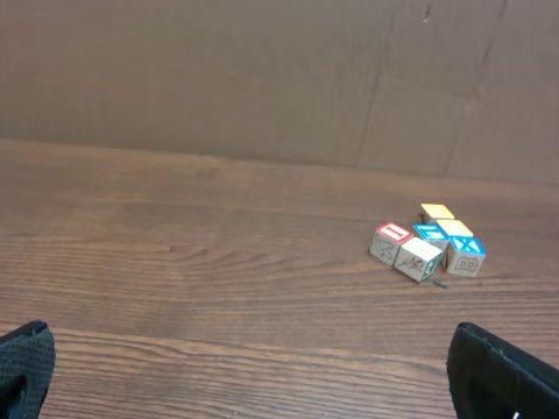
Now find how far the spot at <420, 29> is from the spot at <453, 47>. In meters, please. About 0.054 m.
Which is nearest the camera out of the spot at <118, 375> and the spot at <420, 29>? Going with the spot at <118, 375>.
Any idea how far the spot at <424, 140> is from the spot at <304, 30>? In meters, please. It's about 0.252 m.
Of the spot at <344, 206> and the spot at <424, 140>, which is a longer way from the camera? I'd go with the spot at <424, 140>.
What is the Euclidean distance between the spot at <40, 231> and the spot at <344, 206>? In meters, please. It comes to 0.370 m.
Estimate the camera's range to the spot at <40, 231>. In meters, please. 0.387 m.
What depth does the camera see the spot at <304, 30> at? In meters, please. 0.527 m from the camera.
